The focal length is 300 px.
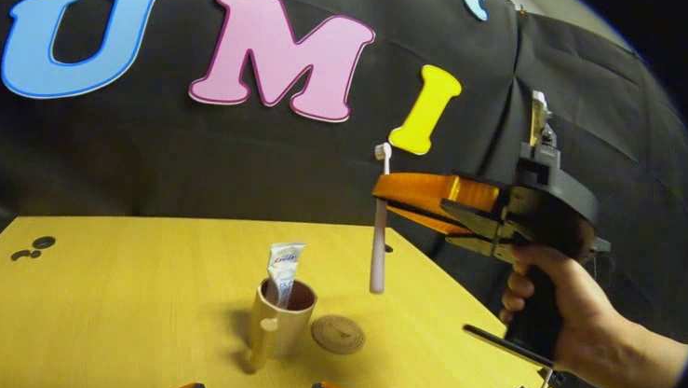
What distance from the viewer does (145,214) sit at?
0.567 meters

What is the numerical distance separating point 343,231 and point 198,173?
0.429 metres

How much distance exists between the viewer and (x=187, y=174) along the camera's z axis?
1.896ft

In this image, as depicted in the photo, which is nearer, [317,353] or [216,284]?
[317,353]

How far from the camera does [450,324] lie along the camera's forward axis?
1.766ft

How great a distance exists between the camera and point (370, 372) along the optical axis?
1.170 feet

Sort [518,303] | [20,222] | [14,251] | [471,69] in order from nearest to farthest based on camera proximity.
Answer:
[518,303] → [14,251] → [20,222] → [471,69]

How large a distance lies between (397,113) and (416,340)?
0.585 meters

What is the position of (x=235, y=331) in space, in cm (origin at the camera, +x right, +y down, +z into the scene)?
(-14.6, 21.6, 35.2)

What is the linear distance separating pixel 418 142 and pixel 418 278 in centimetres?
40.7

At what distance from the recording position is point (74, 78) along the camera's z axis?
339 millimetres

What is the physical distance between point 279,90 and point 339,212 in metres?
0.401

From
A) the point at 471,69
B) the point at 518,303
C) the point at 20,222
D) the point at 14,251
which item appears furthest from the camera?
the point at 471,69

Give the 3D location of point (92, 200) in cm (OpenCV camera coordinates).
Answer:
(-53.7, -1.8, 48.5)

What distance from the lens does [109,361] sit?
0.213 m

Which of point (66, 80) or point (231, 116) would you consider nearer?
point (66, 80)

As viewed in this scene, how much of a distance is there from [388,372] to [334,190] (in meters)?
0.519

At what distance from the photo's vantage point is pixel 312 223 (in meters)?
0.800

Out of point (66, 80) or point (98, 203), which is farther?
point (98, 203)

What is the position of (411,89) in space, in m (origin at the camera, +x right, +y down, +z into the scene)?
(0.184, -0.307, 0.715)

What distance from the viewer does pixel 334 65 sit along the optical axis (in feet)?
1.971

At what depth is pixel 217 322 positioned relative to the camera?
356 millimetres

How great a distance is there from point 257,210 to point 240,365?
45.8 cm
